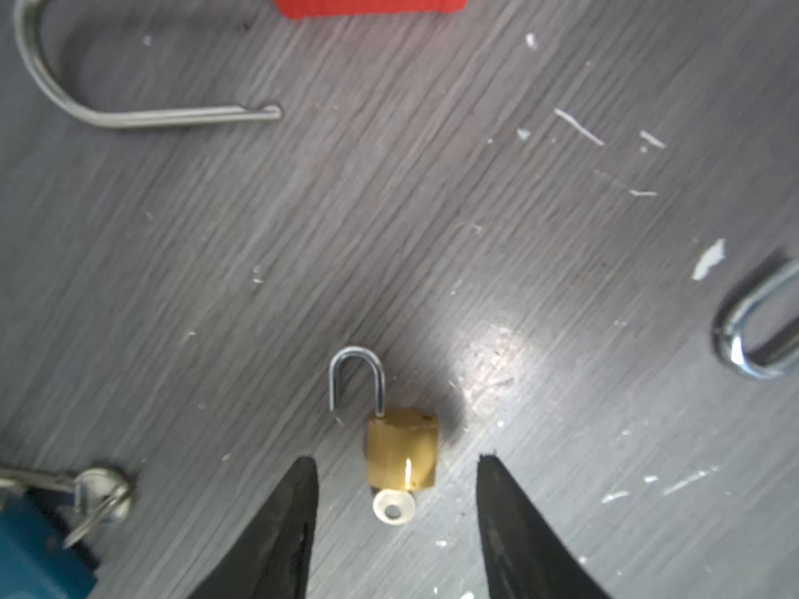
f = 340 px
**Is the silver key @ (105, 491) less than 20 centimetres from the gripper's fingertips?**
Yes

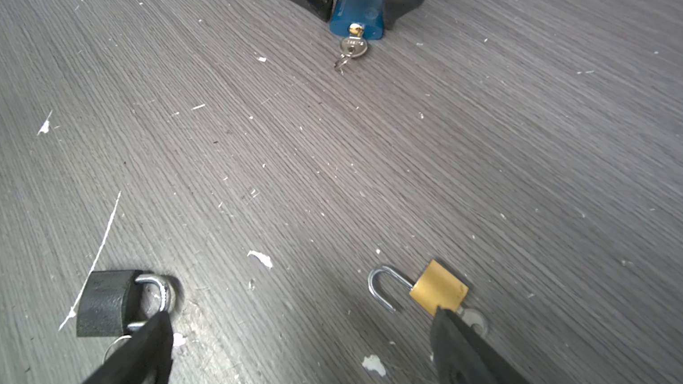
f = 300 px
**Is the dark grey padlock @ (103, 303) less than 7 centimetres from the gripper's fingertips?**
No

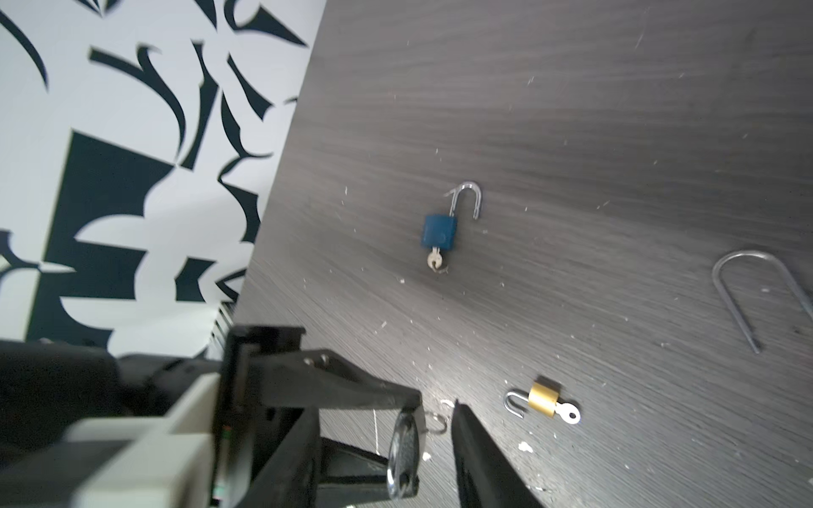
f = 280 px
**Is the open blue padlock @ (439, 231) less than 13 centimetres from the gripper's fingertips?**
No

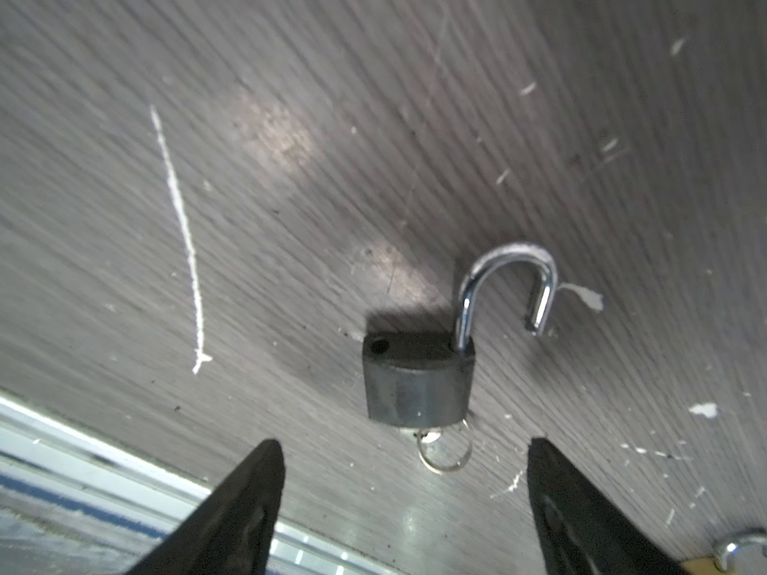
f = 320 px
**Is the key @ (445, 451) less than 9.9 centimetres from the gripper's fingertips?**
Yes

